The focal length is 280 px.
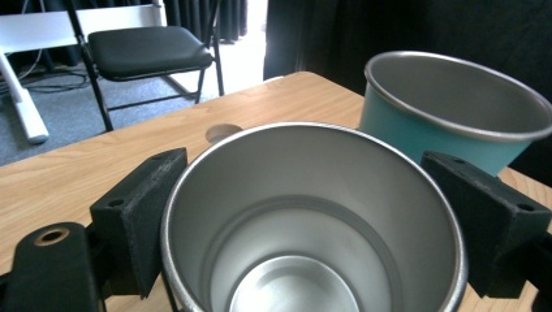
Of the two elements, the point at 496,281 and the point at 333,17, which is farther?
the point at 333,17

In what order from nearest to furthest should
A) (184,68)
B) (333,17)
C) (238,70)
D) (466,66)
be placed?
(466,66) → (184,68) → (333,17) → (238,70)

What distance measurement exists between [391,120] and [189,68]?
38.09 inches

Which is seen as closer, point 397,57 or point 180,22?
point 397,57

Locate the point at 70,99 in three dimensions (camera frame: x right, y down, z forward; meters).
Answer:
(-1.087, -0.302, 1.485)

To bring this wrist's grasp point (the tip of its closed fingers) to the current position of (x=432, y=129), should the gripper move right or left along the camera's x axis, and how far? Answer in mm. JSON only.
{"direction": "right", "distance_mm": 54}

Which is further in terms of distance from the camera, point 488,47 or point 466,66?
point 488,47

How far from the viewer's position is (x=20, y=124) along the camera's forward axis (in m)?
1.284

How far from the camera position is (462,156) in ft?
0.381

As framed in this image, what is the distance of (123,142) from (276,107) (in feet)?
0.689

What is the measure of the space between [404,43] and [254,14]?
1.586 meters

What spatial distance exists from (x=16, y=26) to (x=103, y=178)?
152.1 centimetres

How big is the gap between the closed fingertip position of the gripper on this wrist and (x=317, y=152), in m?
0.019

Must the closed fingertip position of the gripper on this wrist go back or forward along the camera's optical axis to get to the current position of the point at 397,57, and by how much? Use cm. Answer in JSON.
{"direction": "forward", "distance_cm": 5.0}

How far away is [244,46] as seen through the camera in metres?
2.342

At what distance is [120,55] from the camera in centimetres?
91.2

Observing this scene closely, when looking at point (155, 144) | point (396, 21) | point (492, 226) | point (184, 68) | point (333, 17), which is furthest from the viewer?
point (333, 17)

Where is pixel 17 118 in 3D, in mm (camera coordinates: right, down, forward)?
(-1211, -176, 1314)

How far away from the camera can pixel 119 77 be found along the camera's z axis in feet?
2.863

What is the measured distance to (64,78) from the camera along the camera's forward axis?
5.318 feet

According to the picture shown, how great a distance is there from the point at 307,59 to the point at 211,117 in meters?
1.216

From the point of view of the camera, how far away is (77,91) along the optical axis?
5.084ft

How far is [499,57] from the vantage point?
0.962 meters

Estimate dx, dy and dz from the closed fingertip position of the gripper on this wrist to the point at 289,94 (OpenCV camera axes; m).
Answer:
(0.012, -0.108, 0.344)

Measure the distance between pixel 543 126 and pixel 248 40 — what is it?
100.25 inches

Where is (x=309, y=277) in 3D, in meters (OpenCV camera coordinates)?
(0.012, 0.046, 0.106)

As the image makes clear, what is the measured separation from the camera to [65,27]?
1373 mm
